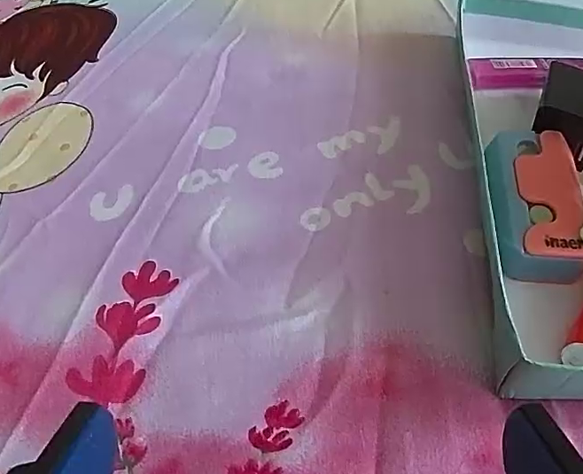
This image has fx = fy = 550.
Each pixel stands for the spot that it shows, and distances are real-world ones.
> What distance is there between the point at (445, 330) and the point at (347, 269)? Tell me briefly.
roughly 4.5 cm
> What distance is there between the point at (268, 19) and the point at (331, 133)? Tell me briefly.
roughly 11.5 cm
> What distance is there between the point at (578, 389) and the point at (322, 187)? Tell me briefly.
roughly 13.7 cm
